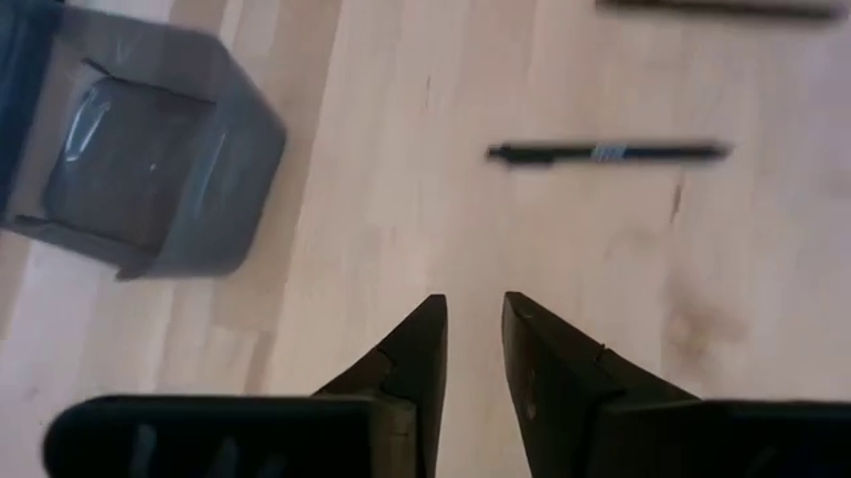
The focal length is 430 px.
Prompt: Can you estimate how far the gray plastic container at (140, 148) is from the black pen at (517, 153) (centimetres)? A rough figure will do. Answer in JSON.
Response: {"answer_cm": 28}

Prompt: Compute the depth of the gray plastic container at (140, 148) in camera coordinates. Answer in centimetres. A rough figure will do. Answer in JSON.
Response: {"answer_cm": 32}

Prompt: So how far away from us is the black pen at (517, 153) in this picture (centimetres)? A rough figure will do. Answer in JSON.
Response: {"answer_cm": 28}

